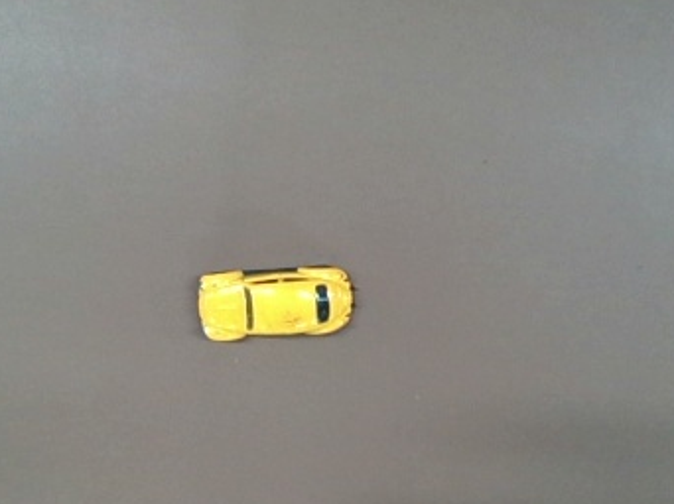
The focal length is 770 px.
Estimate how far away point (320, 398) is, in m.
0.56
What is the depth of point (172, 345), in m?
0.56
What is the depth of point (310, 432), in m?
0.56
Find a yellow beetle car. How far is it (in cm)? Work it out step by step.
Position in the image: (270, 300)
Endpoints: (199, 307), (351, 298)
Apparent size = sqrt((351 - 199)**2 + (307 - 298)**2) = 152 px
Physical size ~ 10.4 cm
Distance from the camera = focal length * physical size / apparent size = 770 * 10.4 / 152 = 52.7 cm
